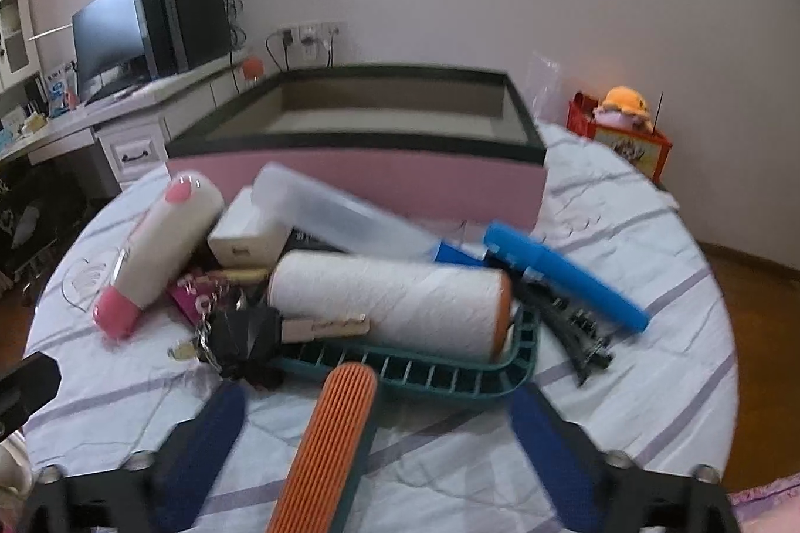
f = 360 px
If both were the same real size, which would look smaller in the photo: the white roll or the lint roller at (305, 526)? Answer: the white roll
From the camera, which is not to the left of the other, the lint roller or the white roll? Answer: the white roll
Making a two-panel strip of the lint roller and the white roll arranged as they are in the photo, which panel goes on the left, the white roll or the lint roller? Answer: the lint roller
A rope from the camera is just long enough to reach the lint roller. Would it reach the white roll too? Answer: no
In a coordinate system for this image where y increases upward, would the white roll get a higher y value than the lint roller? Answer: yes
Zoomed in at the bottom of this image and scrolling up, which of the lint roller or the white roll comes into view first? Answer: the lint roller
